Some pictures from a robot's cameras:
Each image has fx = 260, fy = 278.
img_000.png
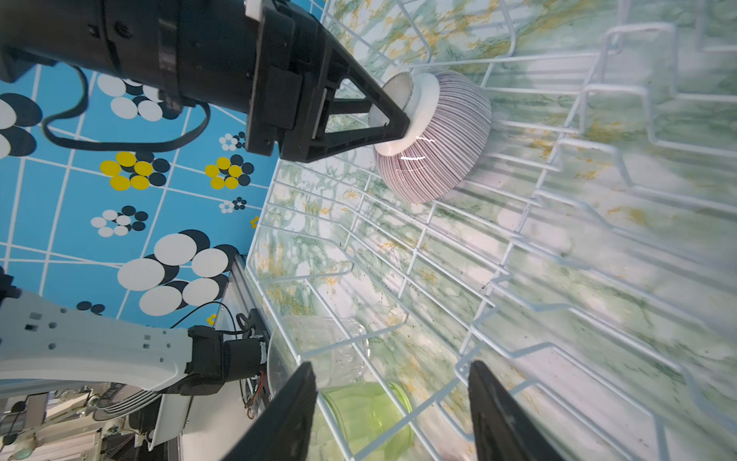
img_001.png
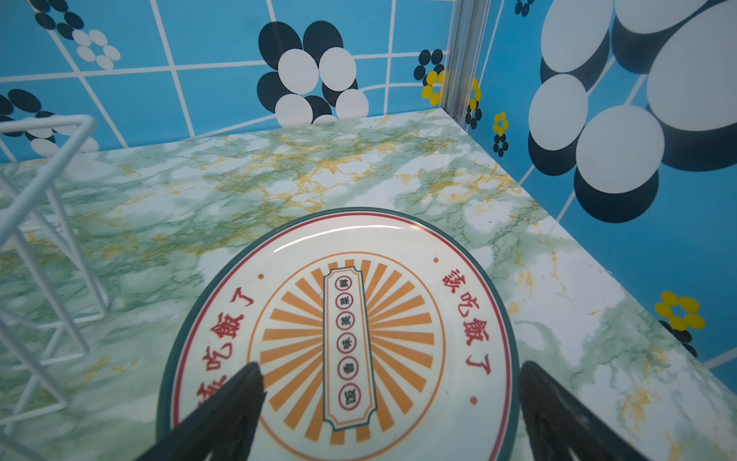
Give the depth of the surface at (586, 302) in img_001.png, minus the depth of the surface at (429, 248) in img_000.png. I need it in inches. -3.2
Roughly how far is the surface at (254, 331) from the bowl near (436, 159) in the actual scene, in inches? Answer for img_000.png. 20.0
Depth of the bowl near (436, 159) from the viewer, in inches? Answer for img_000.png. 7.5
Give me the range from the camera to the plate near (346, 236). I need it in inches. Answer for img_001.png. 8.0
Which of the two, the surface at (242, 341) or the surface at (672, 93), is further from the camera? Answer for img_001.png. surface at (672, 93)
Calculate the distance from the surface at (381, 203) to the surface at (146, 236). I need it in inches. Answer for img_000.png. 22.9
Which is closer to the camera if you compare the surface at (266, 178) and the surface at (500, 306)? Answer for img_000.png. surface at (500, 306)
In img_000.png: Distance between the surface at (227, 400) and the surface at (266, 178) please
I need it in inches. 27.8
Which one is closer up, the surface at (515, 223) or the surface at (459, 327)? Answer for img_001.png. surface at (459, 327)
